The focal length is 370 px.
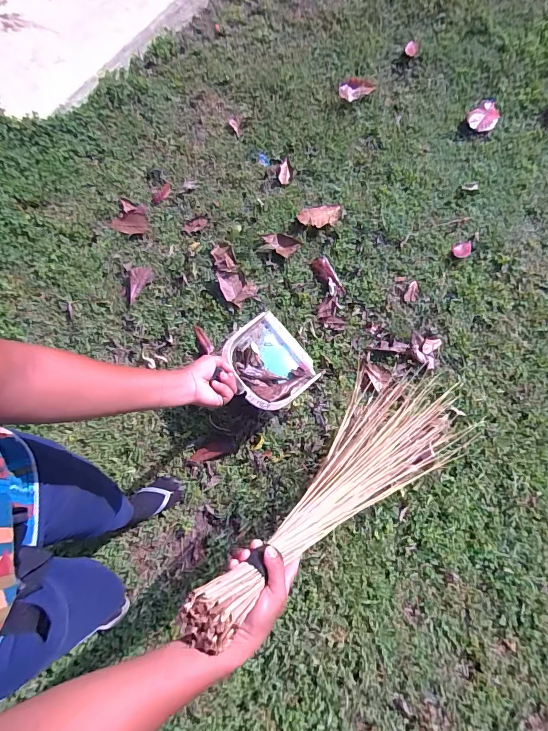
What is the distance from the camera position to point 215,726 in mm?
941

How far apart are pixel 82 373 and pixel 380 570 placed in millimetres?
1062

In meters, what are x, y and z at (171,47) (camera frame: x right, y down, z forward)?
(-0.499, -1.550, 1.791)

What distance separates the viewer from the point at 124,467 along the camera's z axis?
1.181 meters

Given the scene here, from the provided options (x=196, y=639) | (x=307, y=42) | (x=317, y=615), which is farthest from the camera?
(x=307, y=42)

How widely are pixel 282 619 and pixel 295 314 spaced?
96.2cm

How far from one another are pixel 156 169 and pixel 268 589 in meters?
1.654

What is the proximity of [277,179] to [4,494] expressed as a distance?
5.183 feet

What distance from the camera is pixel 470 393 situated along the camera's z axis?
1322 mm

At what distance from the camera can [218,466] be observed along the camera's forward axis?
3.865 feet

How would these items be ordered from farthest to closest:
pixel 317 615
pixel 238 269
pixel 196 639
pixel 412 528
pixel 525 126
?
pixel 525 126 → pixel 238 269 → pixel 412 528 → pixel 317 615 → pixel 196 639

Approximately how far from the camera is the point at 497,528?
1143 mm

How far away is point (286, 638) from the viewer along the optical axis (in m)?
1.014

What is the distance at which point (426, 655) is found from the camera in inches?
39.86

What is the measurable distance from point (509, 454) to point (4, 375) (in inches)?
55.02

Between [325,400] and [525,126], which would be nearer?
[325,400]

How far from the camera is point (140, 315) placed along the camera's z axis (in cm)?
132.4

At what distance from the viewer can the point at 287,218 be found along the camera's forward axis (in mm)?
1478

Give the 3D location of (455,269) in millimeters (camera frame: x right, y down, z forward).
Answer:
(712, -376, 1444)

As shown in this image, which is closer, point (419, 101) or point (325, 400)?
point (325, 400)

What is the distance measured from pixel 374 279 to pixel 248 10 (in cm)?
174.3

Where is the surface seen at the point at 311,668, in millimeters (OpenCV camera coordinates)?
(101, 811, 986)

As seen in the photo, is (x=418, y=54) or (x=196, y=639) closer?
(x=196, y=639)
